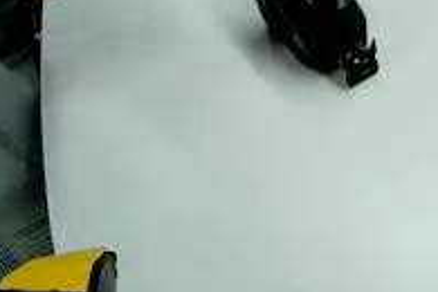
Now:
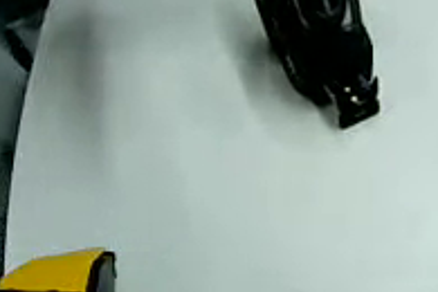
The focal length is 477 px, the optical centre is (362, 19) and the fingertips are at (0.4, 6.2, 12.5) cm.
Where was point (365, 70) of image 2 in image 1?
[361, 38]
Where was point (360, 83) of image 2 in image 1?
[359, 47]
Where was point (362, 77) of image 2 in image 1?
[360, 43]
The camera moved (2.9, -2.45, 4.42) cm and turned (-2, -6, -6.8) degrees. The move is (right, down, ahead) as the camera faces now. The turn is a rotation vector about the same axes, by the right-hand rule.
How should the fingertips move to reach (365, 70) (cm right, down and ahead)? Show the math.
In image 1: (361, 38)
Lens distortion: small
Without the rotation = (361, 38) rotated by (2, 6, 6.8) degrees = (410, 24)
Shift in y = 24 - 70 = -46 px
Pixels from centre = 24 - 19 = 5 px
Depth = (focal length * move down - pixels from centre * move ahead) / shift = (477 * (-2.45) - 5 * 4.42) / (-46) = (-1168.65 - 22.1) / (-46) = -1190.75 / (-46) = 25.9 cm
Right of the camera = (x - centre x) * depth / focal length = (365 - 362) * 25.9 / 477 = 0.2 cm
Down from the camera = (y - centre y) * depth / focal length = (70 - 19) * 25.9 / 477 = 2.8 cm
From the fingertips = (right, down, depth) - fingertips = (0.2, 2.8, 25.9) - (0.4, 6.2, 12.5) = (-0.2, -3.4, 13.4) cm
If I closed now, would that point be between the fingertips? no
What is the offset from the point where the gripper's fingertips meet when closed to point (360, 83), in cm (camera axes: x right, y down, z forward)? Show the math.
In image 1: (359, 47)
Lens distortion: small
Without the rotation = (359, 47) rotated by (2, 6, 6.8) degrees = (407, 33)
Shift in y = 33 - 83 = -50 px
Pixels from centre = 33 - 19 = 14 px
Depth = (focal length * move down - pixels from centre * move ahead) / shift = (477 * (-2.45) - 14 * 4.42) / (-50) = (-1168.65 - 61.88) / (-50) = -1230.53 / (-50) = 24.6 cm
Right of the camera = (x - centre x) * depth / focal length = (360 - 362) * 24.6 / 477 = -0.1 cm
Down from the camera = (y - centre y) * depth / focal length = (83 - 19) * 24.6 / 477 = 3.3 cm
From the fingertips = (right, down, depth) - fingertips = (-0.1, 3.3, 24.6) - (0.4, 6.2, 12.5) = (-0.5, -2.9, 12.1) cm
If I closed now, would that point be between the fingertips? no
